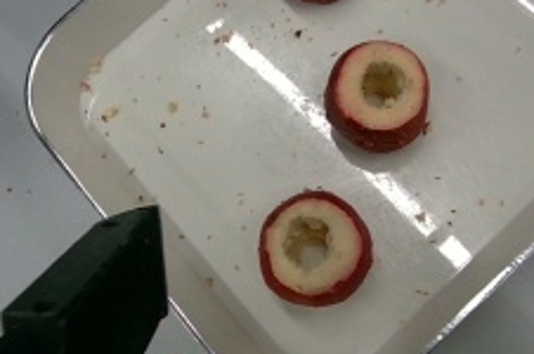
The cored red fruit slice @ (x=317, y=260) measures 2.9 centimeters across.
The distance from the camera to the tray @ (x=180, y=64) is 17.4 centimeters.
